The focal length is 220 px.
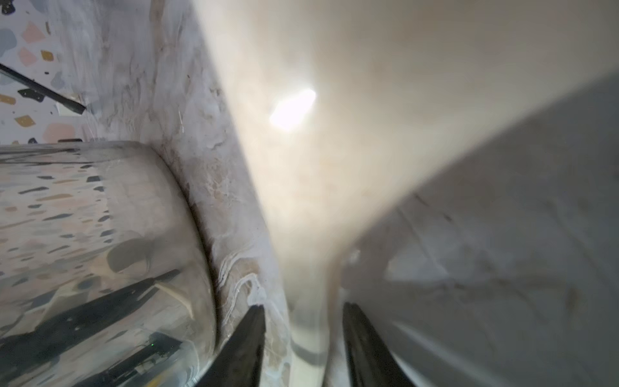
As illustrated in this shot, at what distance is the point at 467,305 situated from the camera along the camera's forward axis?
6.6 centimetres

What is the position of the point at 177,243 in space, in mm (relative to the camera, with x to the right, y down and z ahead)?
(-95, 35, 161)

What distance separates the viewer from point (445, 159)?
0.203 feet

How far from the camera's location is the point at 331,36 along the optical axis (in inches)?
2.98

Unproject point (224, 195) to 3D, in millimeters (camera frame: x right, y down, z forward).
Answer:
(-54, 2, 146)

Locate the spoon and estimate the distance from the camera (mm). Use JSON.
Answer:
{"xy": [309, 338], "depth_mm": 119}

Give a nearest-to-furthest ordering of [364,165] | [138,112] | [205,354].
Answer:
[364,165], [205,354], [138,112]

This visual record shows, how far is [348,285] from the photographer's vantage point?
0.094 m

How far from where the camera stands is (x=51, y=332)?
10.6cm

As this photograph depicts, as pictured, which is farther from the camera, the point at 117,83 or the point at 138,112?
the point at 117,83

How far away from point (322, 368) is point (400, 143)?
11.6 centimetres

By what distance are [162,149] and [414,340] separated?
22.6cm

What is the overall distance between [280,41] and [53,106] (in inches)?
31.36

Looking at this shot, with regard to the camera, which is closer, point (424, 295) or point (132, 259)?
point (424, 295)

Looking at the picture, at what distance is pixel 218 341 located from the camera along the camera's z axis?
203mm

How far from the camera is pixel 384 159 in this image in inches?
2.88

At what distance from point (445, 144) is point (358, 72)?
0.035m

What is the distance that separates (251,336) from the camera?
2.96 inches
